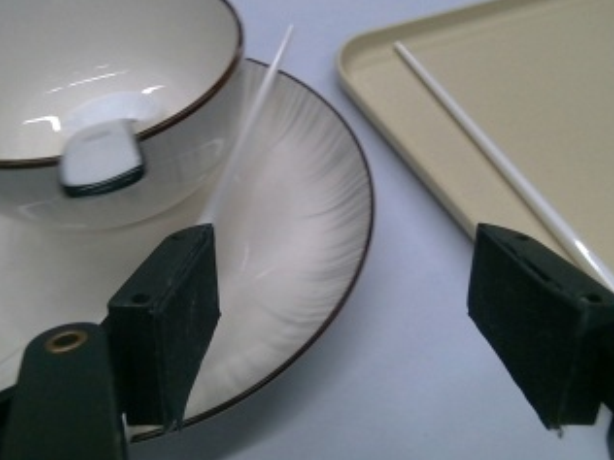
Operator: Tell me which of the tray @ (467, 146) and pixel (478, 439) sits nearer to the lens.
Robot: pixel (478, 439)
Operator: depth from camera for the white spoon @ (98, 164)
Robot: roughly 8.8 centimetres
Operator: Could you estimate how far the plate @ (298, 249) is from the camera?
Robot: roughly 17.0 centimetres
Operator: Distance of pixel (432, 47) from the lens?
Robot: roughly 26.6 centimetres
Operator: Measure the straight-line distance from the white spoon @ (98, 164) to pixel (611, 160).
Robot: roughly 23.8 centimetres
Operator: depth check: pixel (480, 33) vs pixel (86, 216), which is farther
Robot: pixel (480, 33)
